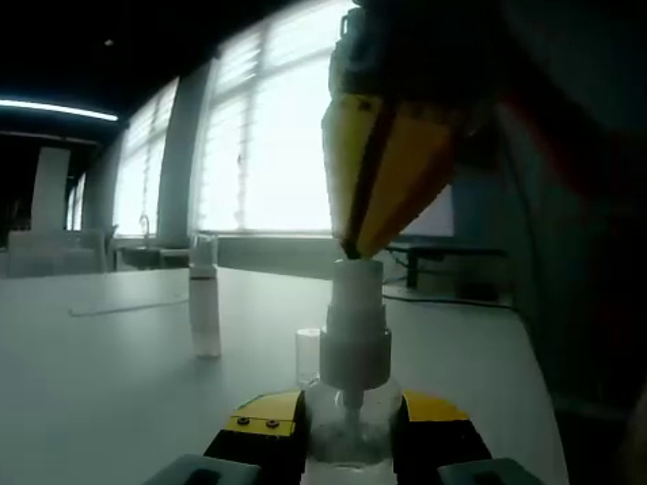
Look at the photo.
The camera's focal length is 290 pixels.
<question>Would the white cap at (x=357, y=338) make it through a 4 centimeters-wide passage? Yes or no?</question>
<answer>yes</answer>
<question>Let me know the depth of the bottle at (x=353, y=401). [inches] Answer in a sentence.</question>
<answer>From where the picture was taken, the bottle at (x=353, y=401) is about 3.2 inches away.</answer>
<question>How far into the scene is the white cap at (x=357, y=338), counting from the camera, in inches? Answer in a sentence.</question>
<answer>The distance between the lens and the white cap at (x=357, y=338) is 3.2 inches.</answer>
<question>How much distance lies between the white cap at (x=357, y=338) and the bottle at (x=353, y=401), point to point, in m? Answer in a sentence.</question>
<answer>The segment joining the white cap at (x=357, y=338) and the bottle at (x=353, y=401) has a length of 0.021 meters.</answer>
